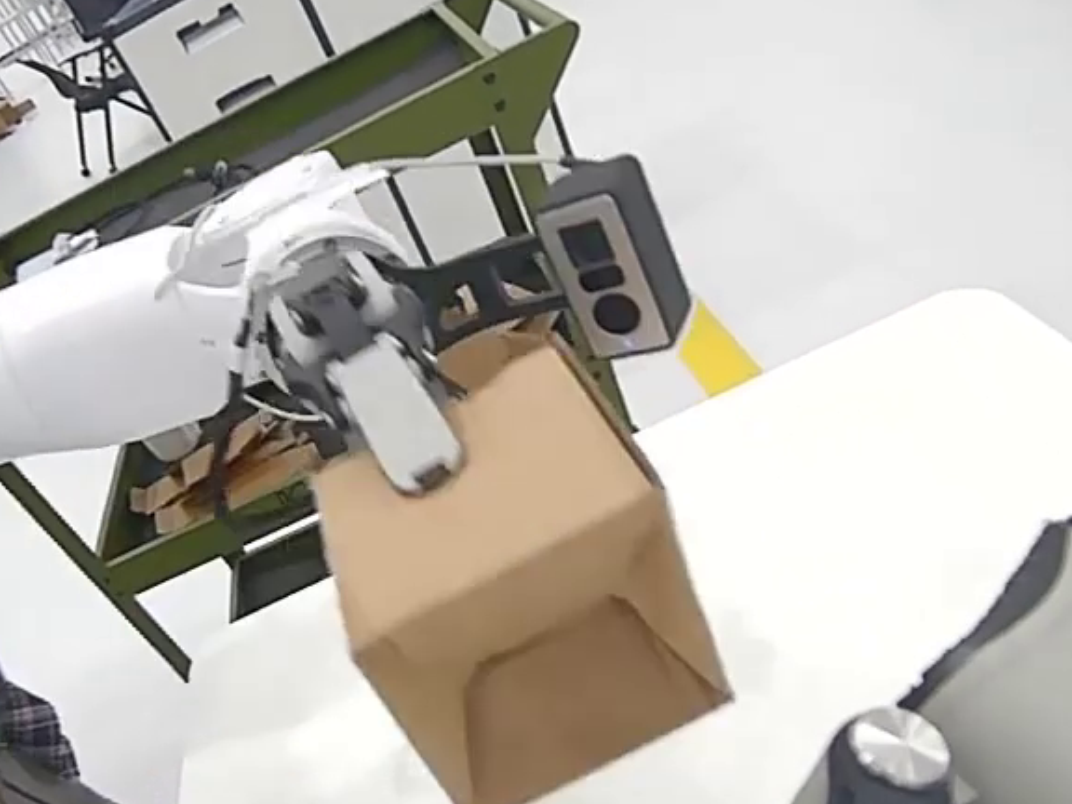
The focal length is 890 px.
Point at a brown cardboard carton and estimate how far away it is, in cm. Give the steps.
Location: (520, 611)
Edge pixels: (353, 647), (659, 489)
Apparent span = √((659 − 353)² + (647 − 489)²) = 344 px
Physical span ≈ 7.7 cm
Distance from the camera = focal length × physical span / apparent span = 890 × 7.7 / 344 = 19.9 cm
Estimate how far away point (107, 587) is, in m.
1.00
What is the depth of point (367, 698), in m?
0.53
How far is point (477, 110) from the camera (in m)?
0.71
